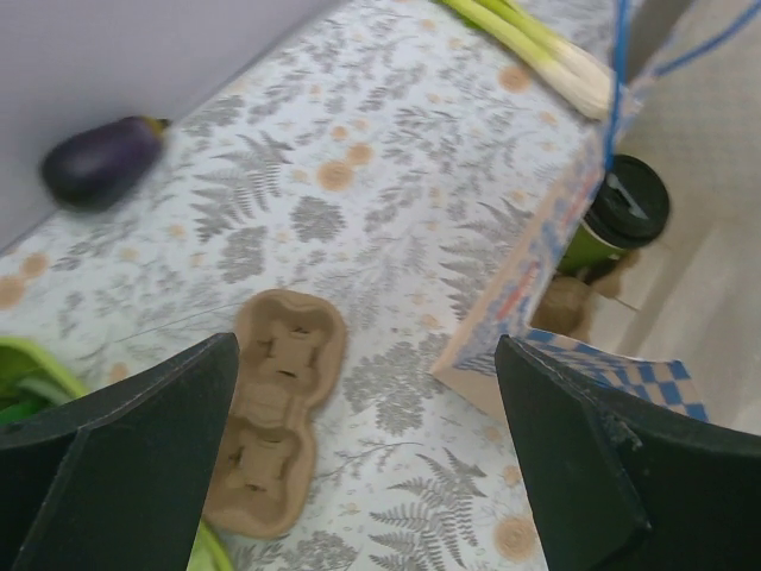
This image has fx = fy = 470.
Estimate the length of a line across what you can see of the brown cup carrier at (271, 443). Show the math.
True span ≈ 21.3 cm
Edge pixels: (256, 536), (297, 292)
Apparent span = √((297 − 256)² + (536 − 292)²) = 247 px
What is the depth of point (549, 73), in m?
0.560
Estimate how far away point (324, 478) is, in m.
0.460
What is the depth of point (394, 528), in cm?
44.8
